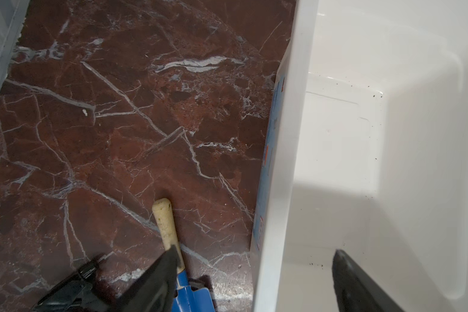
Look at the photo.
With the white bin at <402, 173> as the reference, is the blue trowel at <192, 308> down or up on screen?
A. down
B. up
A.

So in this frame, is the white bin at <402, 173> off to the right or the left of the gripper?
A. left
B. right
B.

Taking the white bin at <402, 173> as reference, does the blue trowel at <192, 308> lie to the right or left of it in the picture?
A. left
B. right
A.

